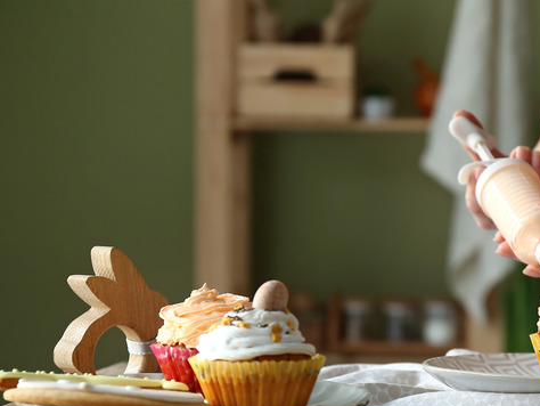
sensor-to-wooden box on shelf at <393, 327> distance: 2.40 m
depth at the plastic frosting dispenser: 0.98 m
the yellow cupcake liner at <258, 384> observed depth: 0.84 m
